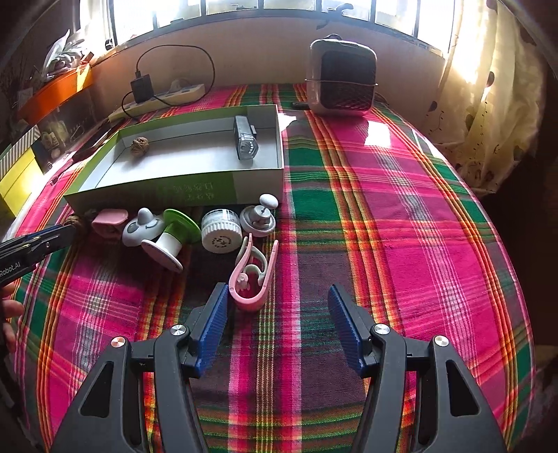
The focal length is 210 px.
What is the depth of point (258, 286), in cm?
12.6
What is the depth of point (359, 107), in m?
0.28
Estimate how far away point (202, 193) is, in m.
0.16
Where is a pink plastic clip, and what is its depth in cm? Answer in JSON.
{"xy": [239, 279], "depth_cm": 12.0}
